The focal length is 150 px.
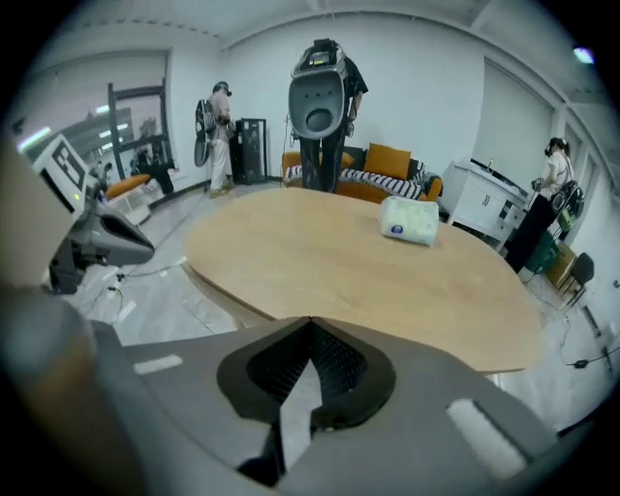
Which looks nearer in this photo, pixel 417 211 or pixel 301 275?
pixel 301 275

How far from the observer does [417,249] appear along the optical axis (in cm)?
29.4

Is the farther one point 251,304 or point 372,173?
point 372,173

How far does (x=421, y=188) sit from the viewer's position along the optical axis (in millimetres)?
1179

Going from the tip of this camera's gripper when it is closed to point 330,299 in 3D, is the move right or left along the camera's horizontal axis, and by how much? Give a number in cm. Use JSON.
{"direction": "right", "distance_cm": 3.2}

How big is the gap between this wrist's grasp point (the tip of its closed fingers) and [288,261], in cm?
15.1

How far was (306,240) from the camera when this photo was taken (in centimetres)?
30.0

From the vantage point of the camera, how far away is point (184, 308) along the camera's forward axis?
561 mm

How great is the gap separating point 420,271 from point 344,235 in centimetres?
17.4

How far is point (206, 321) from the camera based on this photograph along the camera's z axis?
53.6 cm

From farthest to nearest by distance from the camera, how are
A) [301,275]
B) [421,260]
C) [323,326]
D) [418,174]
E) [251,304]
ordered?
[418,174] → [421,260] → [301,275] → [251,304] → [323,326]

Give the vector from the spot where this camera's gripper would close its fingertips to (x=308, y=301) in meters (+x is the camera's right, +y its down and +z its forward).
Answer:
(0.002, 0.023, 0.085)

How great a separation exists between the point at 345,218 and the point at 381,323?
0.284 m

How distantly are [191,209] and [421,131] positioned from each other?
2938 millimetres

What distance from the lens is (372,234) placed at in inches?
13.02

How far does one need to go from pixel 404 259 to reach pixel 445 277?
9.3 cm

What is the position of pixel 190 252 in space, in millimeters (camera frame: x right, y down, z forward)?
(-253, 13, 252)

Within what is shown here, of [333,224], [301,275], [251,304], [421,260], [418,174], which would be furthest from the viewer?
[418,174]

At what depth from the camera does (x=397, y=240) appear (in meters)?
0.318

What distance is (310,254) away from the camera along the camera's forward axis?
0.267 meters

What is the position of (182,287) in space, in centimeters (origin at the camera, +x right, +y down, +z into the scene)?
(-73.5, 23.3, 65.2)

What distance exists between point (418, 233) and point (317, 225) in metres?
0.241

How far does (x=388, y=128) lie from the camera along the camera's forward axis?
1.351 metres

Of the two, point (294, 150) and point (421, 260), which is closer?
point (421, 260)

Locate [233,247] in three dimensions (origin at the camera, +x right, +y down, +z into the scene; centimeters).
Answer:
(-15.6, 0.3, 27.1)

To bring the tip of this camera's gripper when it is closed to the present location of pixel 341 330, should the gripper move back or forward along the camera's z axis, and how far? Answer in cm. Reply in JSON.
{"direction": "back", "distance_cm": 2.2}

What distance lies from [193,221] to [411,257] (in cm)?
175.9
